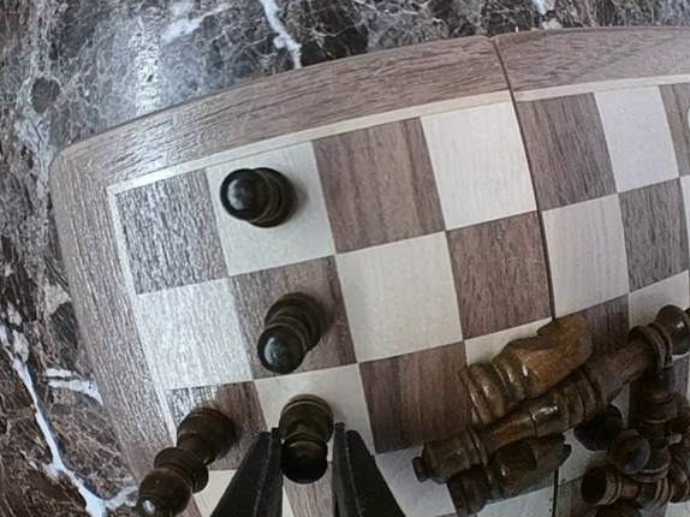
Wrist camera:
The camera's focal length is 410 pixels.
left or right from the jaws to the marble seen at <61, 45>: left
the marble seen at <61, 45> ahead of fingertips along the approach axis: 9.8 centimeters
